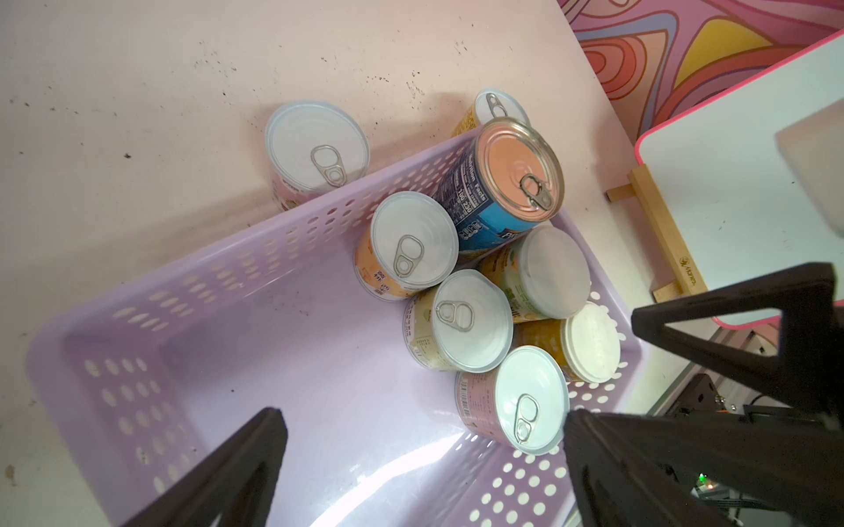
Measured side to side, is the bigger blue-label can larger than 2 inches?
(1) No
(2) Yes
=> 2
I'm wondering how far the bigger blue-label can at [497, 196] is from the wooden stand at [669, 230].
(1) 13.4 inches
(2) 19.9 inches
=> 1
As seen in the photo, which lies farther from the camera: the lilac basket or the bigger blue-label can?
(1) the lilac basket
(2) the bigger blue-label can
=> 2
